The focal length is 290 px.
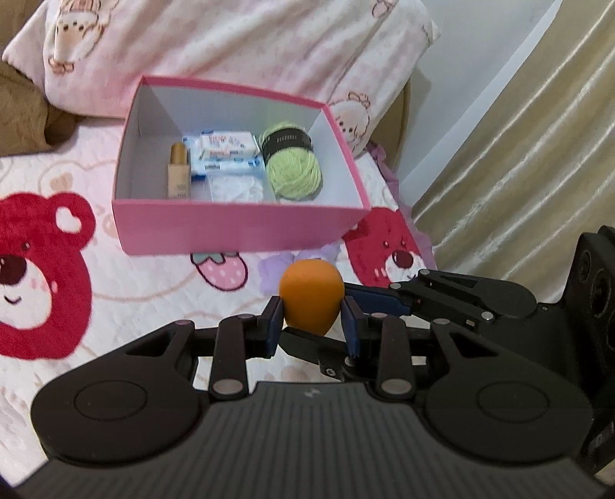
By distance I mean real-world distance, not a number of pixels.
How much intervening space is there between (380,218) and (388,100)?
220 millimetres

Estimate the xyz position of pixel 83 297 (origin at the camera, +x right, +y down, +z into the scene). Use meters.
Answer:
(-0.236, 0.062, 0.225)

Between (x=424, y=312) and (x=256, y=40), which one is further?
(x=256, y=40)

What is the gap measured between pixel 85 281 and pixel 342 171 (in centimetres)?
34.8

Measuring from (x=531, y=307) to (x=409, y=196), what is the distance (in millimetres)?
969

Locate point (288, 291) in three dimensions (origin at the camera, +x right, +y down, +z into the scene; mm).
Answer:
(-12, 29, 152)

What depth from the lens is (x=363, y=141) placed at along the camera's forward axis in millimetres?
518

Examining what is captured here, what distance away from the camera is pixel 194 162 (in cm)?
35.8

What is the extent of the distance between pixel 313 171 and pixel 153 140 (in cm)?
24.3

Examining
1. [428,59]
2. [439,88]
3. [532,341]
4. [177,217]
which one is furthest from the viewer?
[439,88]

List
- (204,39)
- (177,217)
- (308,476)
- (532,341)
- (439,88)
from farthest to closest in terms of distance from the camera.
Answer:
(439,88) > (204,39) > (177,217) > (532,341) > (308,476)

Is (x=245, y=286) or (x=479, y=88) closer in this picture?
(x=245, y=286)

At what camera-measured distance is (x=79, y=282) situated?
0.229 m

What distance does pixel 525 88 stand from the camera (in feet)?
1.628

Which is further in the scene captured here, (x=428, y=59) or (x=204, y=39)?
(x=428, y=59)

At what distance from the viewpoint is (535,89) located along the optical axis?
46.8cm

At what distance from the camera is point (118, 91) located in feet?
0.926

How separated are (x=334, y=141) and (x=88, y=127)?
379mm

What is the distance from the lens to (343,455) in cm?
4.0

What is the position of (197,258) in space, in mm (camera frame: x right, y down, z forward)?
(-132, 24, 317)

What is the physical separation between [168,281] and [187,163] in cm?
16.5

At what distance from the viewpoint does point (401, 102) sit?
2.147ft

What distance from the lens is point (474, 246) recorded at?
0.687m
